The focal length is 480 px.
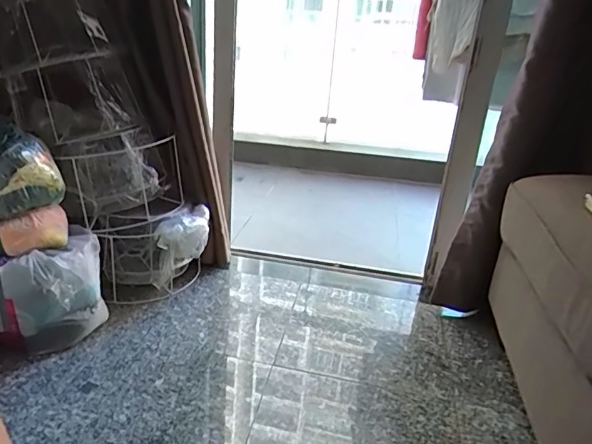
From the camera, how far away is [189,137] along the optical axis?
49.96 inches

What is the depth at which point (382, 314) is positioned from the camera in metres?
1.324

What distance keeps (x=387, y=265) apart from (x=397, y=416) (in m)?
0.639

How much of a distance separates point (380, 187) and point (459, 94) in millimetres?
648

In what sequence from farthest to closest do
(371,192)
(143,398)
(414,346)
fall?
1. (371,192)
2. (414,346)
3. (143,398)

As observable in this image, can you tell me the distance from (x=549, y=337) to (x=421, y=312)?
14.26 inches

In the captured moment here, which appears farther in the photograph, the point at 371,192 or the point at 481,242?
the point at 371,192

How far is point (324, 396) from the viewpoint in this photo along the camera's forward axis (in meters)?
1.018

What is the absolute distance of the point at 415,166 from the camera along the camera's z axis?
2391 mm

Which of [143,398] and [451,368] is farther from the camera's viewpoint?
[451,368]

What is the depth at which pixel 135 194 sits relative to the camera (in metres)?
1.188

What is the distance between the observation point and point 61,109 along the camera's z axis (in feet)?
3.783

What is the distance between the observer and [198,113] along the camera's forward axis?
1.244m

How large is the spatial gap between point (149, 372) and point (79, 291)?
236 mm

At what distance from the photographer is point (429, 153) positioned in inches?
90.21

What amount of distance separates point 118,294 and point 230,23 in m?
0.761

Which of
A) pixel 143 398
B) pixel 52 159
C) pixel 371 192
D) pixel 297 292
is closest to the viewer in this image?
pixel 143 398

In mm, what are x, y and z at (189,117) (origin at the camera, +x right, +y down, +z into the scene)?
(-279, -271, 1242)

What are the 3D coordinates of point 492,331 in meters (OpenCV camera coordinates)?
(0.498, 0.280, 1.267)

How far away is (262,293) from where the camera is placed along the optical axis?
1.366 metres

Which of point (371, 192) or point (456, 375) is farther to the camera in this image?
point (371, 192)

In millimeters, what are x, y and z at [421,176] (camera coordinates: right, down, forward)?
(626, -231, 2480)

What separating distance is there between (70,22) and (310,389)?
0.992 metres
